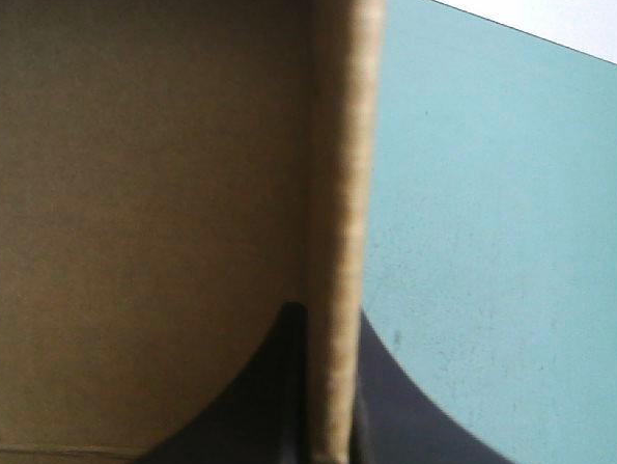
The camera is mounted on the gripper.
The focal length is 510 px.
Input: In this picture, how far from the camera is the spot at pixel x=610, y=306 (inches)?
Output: About 18.6 inches
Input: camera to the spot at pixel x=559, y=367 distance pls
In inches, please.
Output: About 17.5 inches
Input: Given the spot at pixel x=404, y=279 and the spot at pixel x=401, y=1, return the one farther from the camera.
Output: The spot at pixel x=401, y=1
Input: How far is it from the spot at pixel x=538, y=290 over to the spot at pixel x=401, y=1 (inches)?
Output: About 12.2 inches
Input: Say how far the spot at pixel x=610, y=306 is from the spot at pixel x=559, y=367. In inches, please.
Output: About 3.3 inches
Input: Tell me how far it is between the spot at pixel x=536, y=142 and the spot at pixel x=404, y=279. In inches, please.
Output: About 8.2 inches
